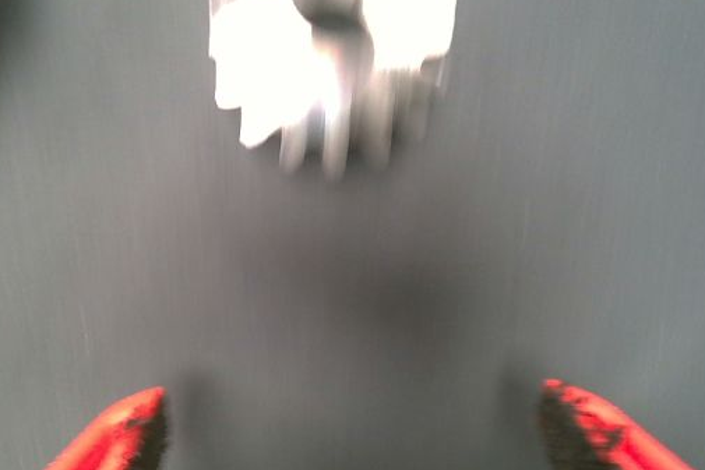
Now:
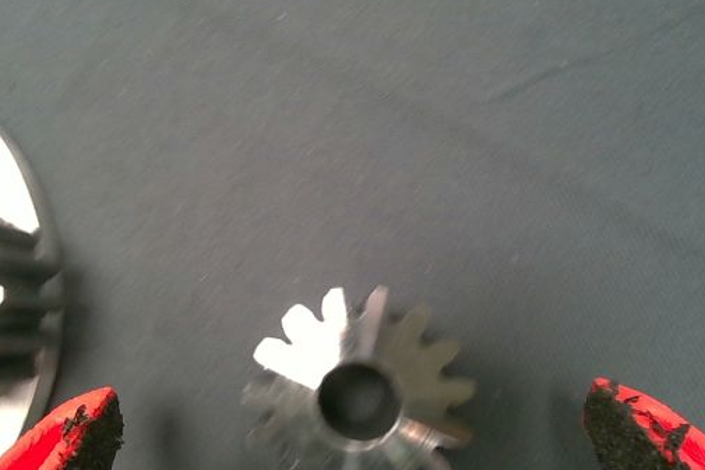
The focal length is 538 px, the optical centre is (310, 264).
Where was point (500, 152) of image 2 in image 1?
out of view
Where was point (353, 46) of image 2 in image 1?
out of view
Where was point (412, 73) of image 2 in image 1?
out of view
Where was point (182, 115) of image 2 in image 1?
out of view
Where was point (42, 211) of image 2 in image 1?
out of view
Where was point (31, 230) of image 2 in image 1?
out of view
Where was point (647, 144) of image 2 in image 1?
out of view
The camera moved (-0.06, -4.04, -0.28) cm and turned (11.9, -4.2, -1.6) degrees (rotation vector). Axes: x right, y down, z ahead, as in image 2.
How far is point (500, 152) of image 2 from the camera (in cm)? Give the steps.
Same point in image 1: out of view, so can't triangulate
Depth ≈ 12.4 cm
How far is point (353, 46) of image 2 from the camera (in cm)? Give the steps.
Same point in image 1: out of view, so can't triangulate
Depth ≈ 12.8 cm
